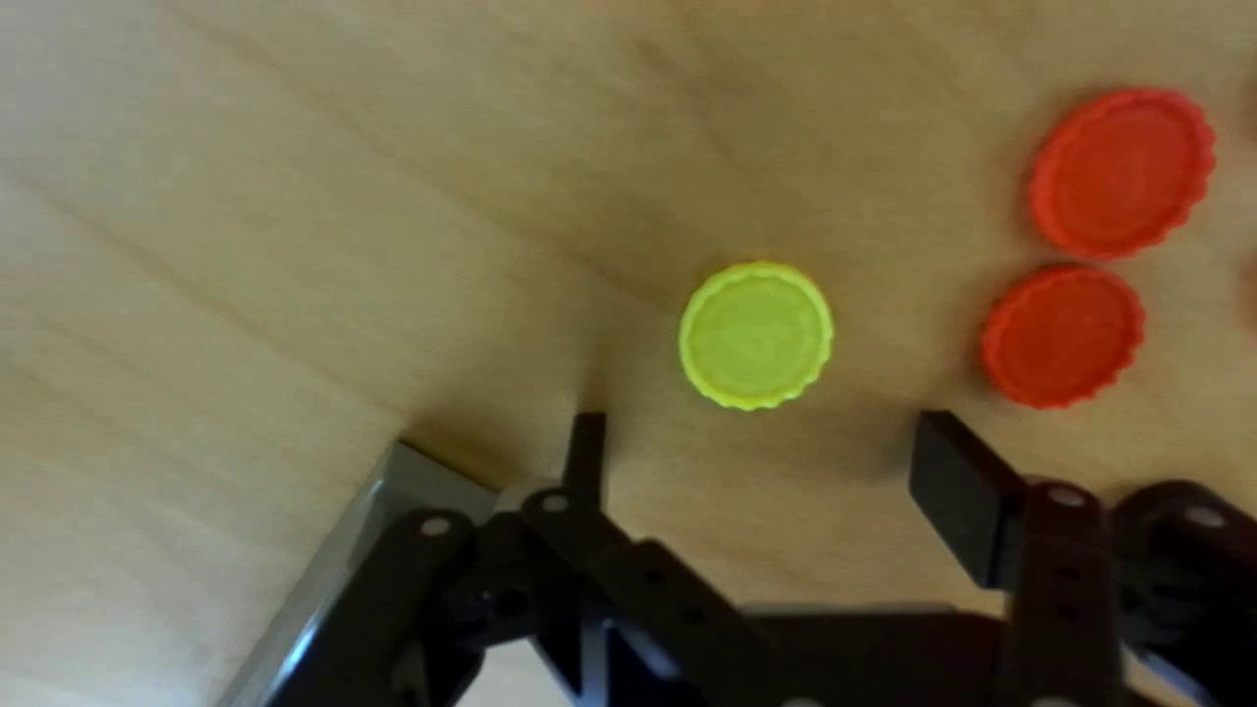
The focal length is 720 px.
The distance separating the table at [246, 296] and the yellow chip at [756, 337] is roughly 10.7 centimeters.
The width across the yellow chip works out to 3.2 centimeters.
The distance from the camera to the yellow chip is 14.9 centimeters.
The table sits 15.2 centimeters from the camera.
